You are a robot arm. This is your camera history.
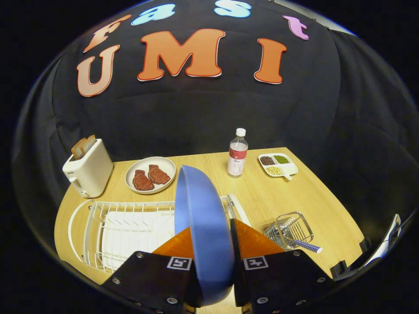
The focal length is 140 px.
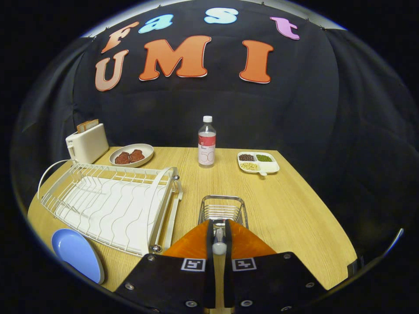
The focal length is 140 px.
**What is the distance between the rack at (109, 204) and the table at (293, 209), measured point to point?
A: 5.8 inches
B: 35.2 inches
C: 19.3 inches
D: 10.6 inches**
C

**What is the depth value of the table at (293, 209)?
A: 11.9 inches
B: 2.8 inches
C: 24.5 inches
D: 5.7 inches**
A

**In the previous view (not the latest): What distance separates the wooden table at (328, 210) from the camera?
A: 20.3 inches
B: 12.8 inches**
B

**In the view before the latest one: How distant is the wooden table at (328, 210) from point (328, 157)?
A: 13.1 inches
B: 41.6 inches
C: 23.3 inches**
C

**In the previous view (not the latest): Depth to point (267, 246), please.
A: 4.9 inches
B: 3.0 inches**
B

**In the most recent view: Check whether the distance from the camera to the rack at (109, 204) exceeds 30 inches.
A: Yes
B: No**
B

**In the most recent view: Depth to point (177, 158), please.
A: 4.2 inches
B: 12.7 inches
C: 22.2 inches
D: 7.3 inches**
C

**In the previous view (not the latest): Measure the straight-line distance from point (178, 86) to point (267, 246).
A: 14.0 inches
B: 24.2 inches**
B

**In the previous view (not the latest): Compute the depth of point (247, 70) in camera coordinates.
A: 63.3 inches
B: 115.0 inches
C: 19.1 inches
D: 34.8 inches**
C

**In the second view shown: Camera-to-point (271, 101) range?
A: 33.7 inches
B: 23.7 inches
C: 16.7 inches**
B

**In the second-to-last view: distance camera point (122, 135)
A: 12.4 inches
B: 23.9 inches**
B

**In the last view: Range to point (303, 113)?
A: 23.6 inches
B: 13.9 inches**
A

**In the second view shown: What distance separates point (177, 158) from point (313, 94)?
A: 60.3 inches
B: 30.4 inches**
B

